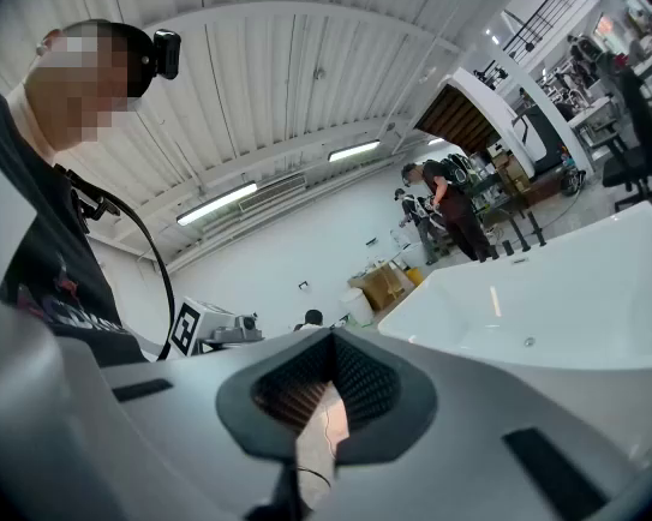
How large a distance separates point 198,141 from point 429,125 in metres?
4.45

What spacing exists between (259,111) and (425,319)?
245.5 cm

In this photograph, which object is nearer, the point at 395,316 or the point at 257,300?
the point at 395,316

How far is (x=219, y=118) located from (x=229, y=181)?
3.416ft

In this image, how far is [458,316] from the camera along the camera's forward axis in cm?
114.6

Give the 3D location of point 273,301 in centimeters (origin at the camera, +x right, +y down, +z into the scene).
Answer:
(-95.5, 76.0, 321.4)

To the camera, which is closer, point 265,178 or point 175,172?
point 175,172

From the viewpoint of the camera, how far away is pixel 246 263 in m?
3.23

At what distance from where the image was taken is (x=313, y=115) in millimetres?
1915

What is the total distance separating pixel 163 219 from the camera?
199.1cm

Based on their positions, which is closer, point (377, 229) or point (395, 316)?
point (395, 316)

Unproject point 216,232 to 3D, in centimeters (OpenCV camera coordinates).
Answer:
(-190.4, -45.4, 285.4)

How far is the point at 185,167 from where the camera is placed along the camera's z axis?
1.56 meters

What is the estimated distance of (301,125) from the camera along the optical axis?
77.90 inches

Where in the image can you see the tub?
(620, 258)

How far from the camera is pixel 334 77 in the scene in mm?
1439

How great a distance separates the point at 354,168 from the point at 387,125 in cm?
139.2

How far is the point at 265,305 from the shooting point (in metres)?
3.17
